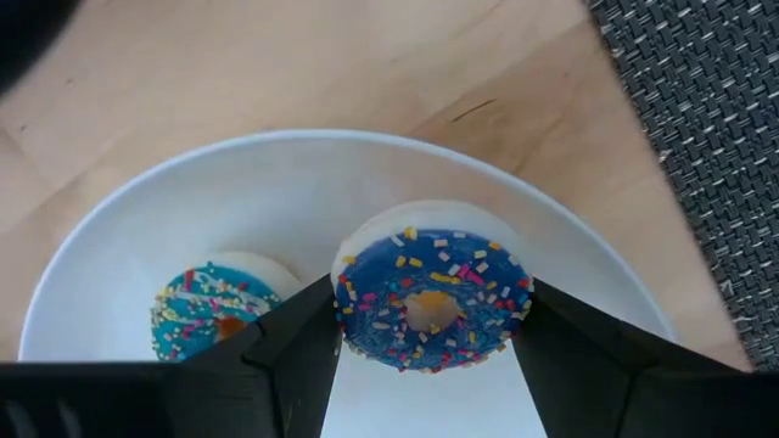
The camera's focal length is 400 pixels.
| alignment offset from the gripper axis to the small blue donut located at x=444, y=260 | Right 0.001 metres and up 0.020 metres. |
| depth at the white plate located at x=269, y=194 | 0.094 metres. |
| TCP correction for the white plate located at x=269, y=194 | Left 0.039 metres and up 0.030 metres. |
